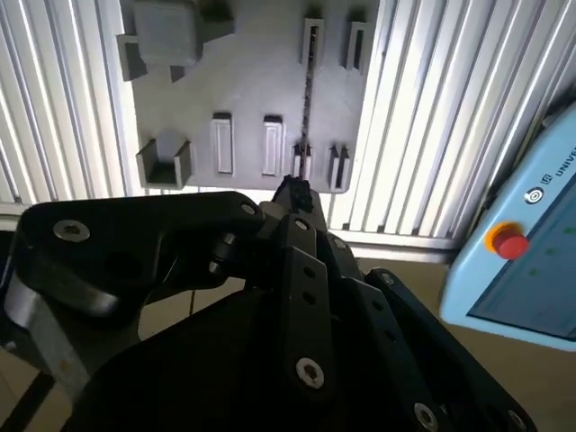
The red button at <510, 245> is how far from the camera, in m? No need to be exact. 0.34
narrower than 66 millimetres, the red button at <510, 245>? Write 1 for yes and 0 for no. 1
